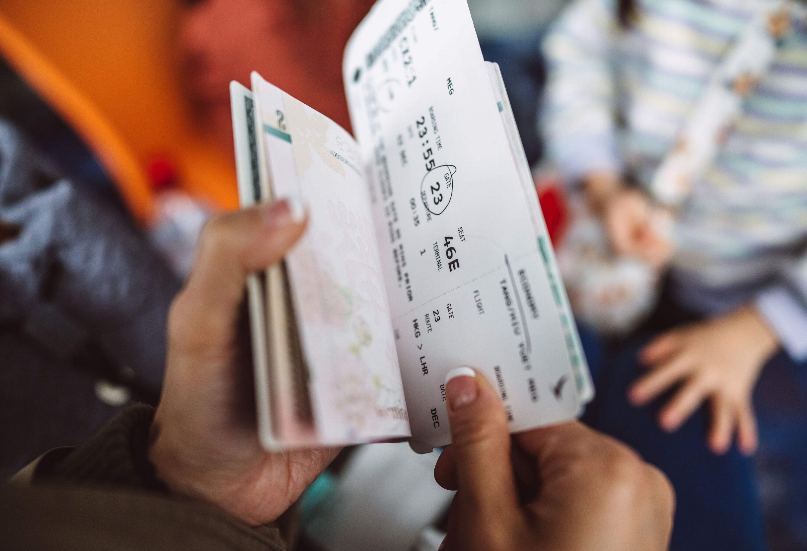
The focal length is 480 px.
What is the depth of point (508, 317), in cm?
15.8
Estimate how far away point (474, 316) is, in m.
0.17
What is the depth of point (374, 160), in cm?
19.5
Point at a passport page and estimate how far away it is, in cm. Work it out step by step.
Position in the image: (333, 273)
Endpoints: (256, 73), (369, 438)
Apparent size = sqrt((369 - 256)^2 + (438 - 73)^2) = 382 px
Real size: about 12.3 cm
Distance = focal length * real size / apparent size = 480 * 12.3 / 382 = 15.5 cm
